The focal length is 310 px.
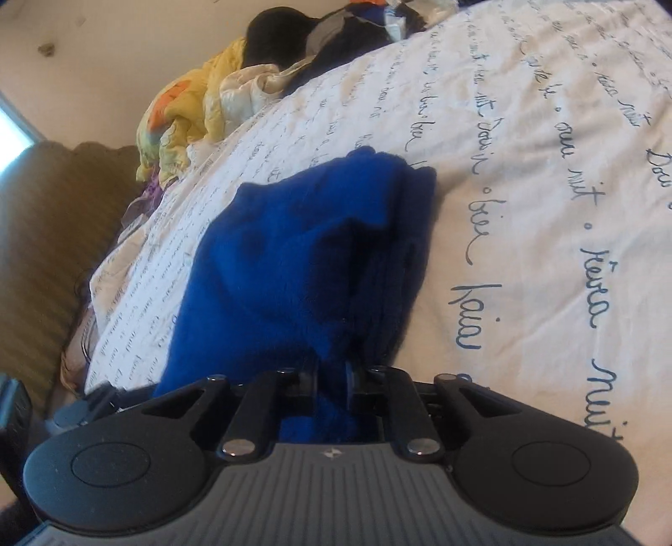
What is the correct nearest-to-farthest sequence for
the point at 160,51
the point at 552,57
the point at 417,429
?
1. the point at 417,429
2. the point at 552,57
3. the point at 160,51

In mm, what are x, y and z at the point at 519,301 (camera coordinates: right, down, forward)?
(89, 10, 130)

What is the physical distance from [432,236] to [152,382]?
326 millimetres

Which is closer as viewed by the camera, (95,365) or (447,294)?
(447,294)

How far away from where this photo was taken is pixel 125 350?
405 mm

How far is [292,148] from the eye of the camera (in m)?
0.411

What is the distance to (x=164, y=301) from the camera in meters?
0.394

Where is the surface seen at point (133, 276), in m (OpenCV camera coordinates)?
(-0.417, -0.007, 0.568)

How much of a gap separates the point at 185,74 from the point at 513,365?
4.106ft

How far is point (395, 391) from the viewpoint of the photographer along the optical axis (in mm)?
81

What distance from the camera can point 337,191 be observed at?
0.193m

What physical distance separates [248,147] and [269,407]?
23.16 inches

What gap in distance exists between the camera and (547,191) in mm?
147

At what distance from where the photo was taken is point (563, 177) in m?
0.143

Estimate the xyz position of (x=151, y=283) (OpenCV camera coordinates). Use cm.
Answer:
(-30.8, 0.7, 47.5)

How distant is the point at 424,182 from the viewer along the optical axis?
0.175 metres

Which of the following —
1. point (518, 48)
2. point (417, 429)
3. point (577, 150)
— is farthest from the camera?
point (518, 48)

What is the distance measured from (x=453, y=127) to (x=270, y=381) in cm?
24.4

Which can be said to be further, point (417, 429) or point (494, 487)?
point (417, 429)

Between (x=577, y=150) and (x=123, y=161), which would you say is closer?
(x=577, y=150)

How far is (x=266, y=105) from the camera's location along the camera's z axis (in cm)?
70.4

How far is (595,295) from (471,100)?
0.217 meters

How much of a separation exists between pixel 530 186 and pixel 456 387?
14.3cm
